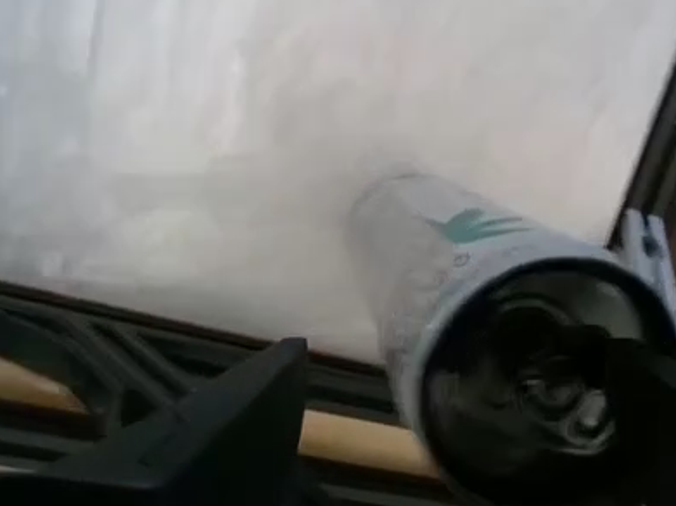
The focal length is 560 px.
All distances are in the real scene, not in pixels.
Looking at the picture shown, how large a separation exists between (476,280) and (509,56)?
0.558 feet

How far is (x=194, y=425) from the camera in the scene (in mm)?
71

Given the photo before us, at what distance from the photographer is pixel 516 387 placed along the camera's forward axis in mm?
104

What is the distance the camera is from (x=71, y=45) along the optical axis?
0.755 ft

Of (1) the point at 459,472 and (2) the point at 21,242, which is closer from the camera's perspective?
(1) the point at 459,472

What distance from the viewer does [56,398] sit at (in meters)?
0.262

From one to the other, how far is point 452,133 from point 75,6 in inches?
6.25

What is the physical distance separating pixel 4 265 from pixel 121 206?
56mm

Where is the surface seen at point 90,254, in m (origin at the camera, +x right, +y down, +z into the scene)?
(-0.106, 0.001, 0.252)

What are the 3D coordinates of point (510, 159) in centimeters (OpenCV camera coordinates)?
(8.0, -4.3, 25.2)

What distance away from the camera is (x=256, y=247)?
25.6 centimetres

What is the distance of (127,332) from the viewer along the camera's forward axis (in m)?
0.241

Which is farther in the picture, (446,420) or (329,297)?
(329,297)

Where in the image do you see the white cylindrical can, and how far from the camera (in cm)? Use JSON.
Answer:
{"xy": [497, 341], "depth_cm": 10.5}

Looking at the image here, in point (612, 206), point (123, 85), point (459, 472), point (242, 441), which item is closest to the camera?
point (242, 441)

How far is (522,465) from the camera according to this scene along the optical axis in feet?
0.341

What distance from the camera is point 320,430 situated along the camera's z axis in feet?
0.892

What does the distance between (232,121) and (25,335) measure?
11.7cm
